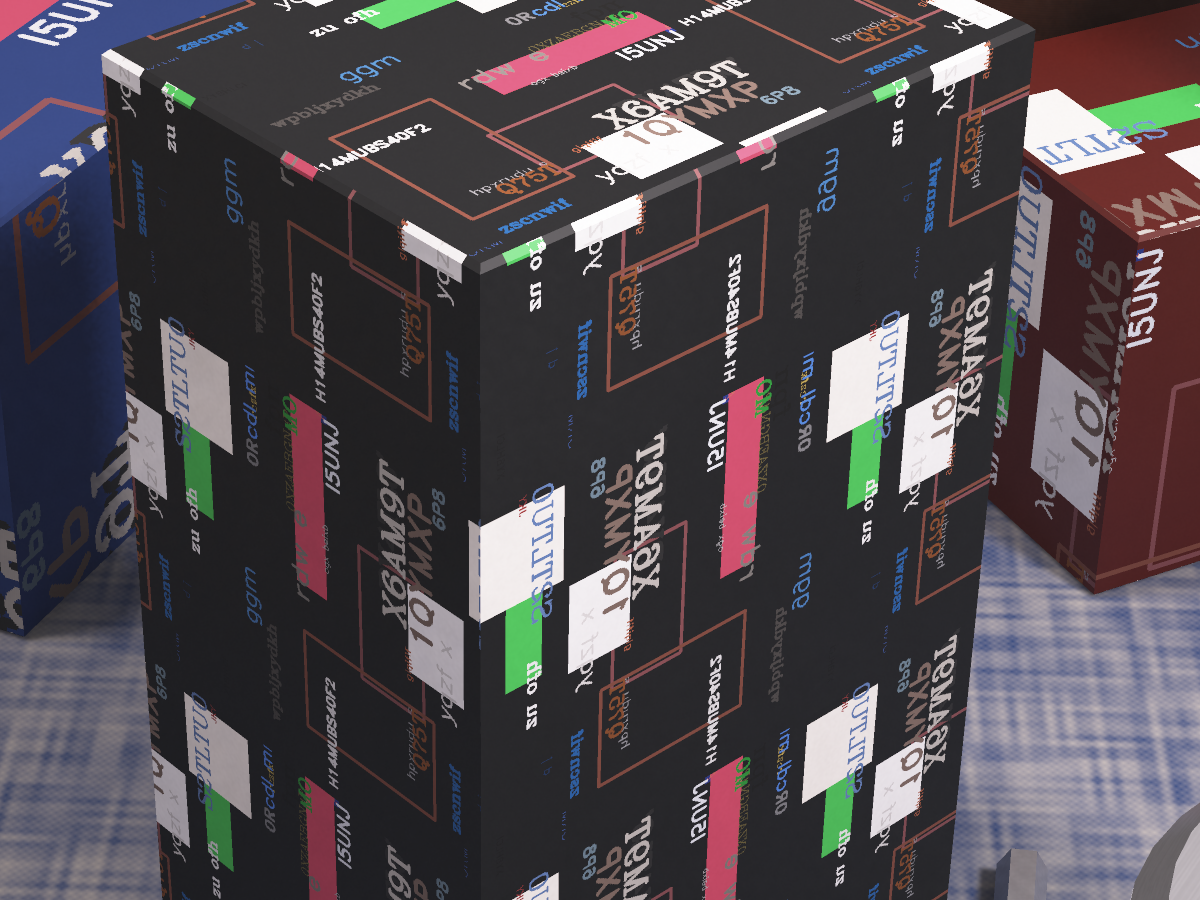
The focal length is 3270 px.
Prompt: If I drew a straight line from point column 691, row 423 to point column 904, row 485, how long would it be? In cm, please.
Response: 4.8

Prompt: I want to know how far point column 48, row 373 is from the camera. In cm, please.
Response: 54.5

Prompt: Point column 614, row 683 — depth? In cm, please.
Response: 40.1

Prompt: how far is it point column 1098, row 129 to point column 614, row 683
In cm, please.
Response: 20.5

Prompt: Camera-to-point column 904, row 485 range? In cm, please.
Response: 42.7

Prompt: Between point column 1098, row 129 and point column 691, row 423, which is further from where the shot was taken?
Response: point column 1098, row 129

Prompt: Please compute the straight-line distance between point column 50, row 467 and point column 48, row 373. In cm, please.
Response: 1.8

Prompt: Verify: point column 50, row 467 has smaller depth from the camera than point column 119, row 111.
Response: no

